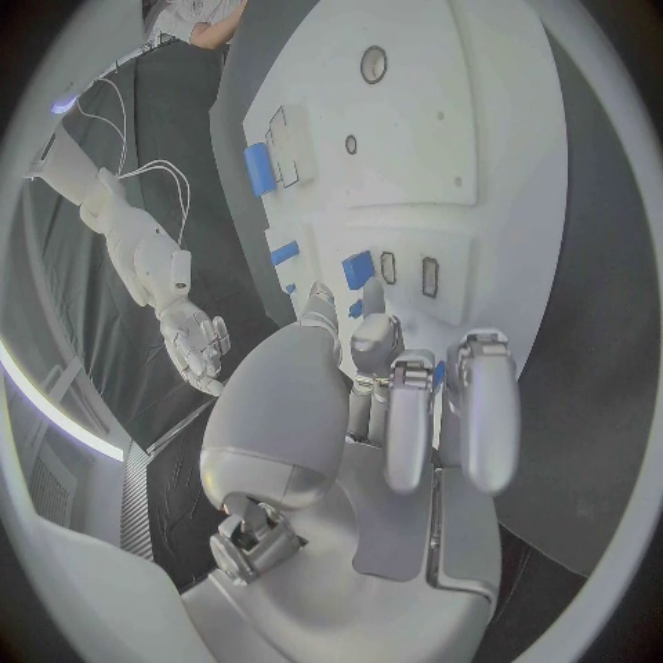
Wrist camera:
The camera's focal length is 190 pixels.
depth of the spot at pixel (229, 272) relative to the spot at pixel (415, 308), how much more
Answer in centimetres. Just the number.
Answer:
88.5
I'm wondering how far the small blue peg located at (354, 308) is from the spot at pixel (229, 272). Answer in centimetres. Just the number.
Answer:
109.6
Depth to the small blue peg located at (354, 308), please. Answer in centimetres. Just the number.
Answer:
20.5
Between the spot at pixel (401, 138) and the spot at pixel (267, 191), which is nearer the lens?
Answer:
spot at pixel (401, 138)
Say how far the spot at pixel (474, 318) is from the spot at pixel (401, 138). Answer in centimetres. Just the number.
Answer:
10.7
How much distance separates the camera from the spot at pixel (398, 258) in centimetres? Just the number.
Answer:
13.5
